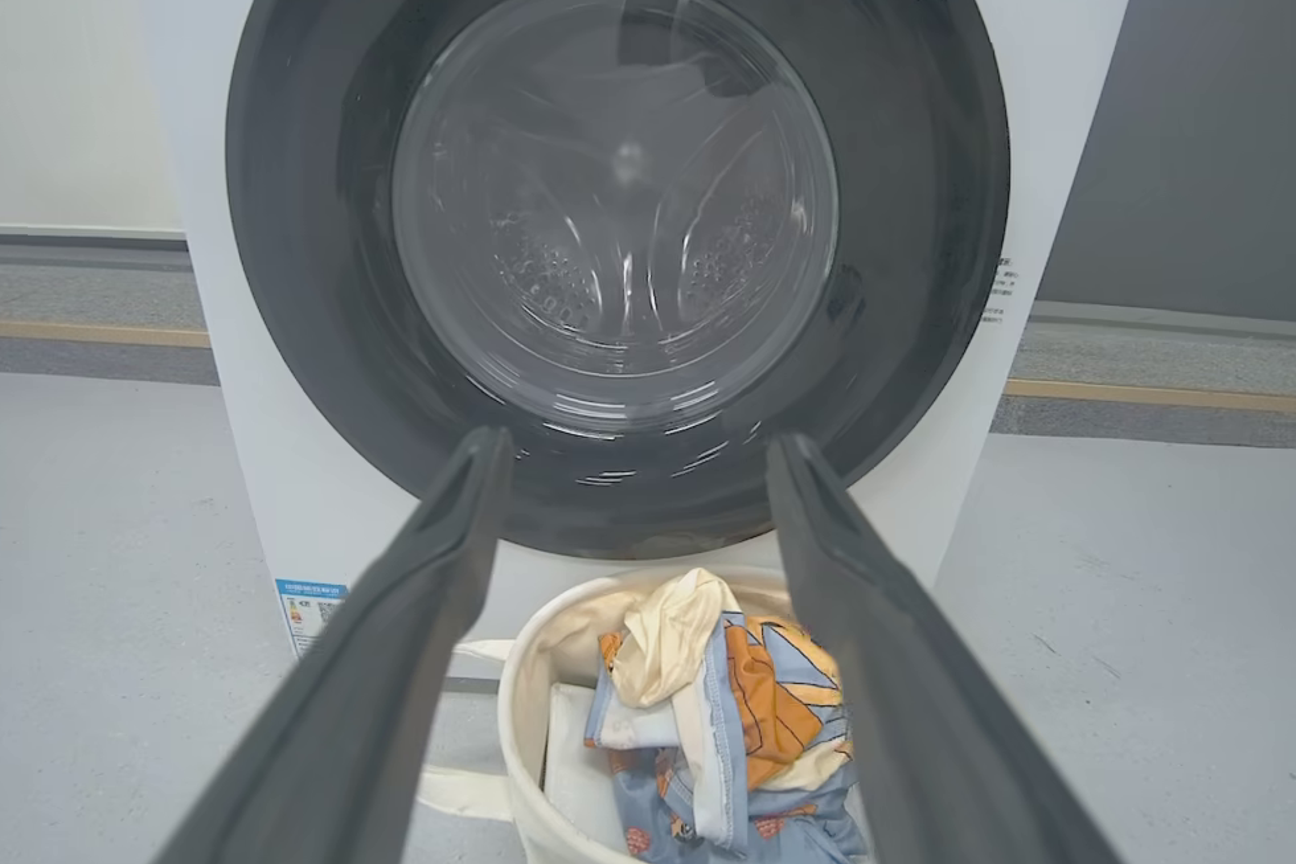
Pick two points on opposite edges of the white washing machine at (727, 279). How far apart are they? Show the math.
Actual size ≈ 63.3 cm
Edge pixels: (199, 279), (1037, 279)
Apparent size = 1037 - 199 = 838 px
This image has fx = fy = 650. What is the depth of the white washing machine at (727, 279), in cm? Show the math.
Depth = focal length × actual size / apparent size = 650 × 63.3 / 838 = 49.1 cm
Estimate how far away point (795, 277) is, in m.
0.49
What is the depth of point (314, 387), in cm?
48.9
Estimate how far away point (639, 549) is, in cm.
55.0
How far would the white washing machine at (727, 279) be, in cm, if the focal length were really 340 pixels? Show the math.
Depth = focal length × actual size / apparent size = 340 × 63.3 / 838 = 25.7 cm
